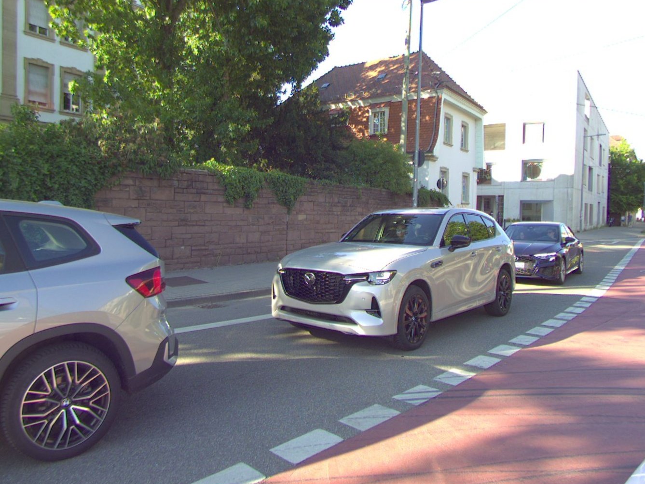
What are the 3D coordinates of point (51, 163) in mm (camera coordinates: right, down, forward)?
(-5310, -1475, 8912)

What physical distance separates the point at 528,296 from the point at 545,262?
205 cm

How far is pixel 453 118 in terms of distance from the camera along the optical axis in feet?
94.1

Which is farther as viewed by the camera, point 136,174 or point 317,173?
point 317,173

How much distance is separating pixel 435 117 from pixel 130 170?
19.5 meters

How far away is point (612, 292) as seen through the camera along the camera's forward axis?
33.2ft

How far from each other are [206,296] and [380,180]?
12448 millimetres

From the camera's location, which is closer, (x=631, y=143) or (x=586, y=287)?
(x=586, y=287)

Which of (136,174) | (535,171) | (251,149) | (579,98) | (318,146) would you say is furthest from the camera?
(535,171)

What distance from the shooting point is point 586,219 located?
48108mm

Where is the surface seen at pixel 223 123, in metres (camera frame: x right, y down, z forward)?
(-2.90, -3.33, 13.67)

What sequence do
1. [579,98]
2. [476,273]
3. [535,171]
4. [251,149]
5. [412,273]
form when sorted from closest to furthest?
[412,273]
[476,273]
[251,149]
[579,98]
[535,171]

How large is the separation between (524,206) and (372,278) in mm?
44180

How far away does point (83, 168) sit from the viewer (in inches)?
366

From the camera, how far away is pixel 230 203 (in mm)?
12541

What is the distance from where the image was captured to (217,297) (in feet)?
29.1

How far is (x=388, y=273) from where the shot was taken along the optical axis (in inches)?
214

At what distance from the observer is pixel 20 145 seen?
27.9 feet

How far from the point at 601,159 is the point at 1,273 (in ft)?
211

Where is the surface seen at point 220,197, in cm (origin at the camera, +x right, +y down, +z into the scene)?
(-267, -112, 1221)

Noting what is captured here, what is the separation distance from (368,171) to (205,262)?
10.6m

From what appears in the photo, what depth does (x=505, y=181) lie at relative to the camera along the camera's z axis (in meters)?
46.1

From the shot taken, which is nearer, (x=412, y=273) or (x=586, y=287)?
(x=412, y=273)
